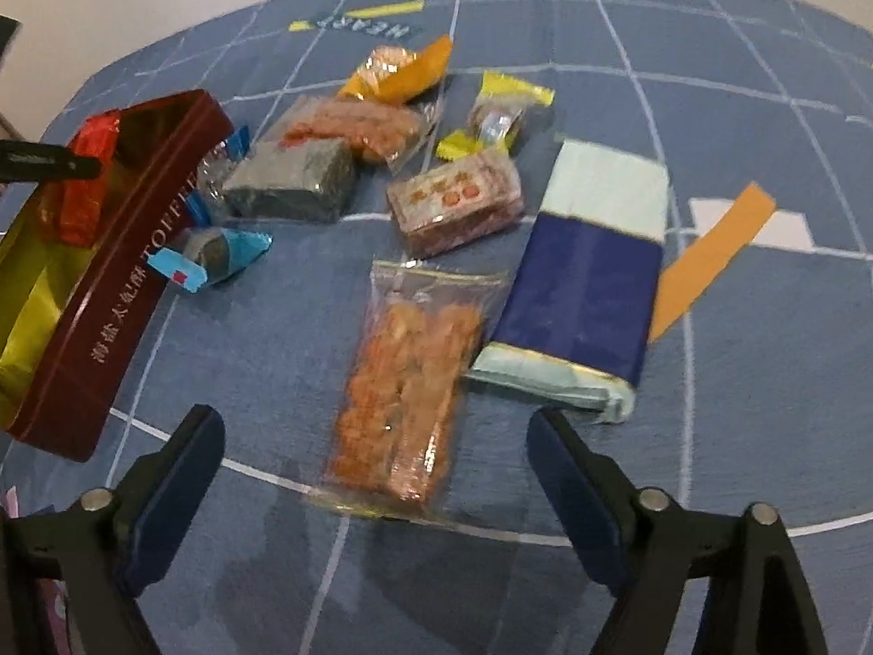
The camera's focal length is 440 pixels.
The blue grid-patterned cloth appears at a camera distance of 0.110 metres.
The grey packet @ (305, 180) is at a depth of 0.199 metres.
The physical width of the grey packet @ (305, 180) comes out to 0.038 metres.
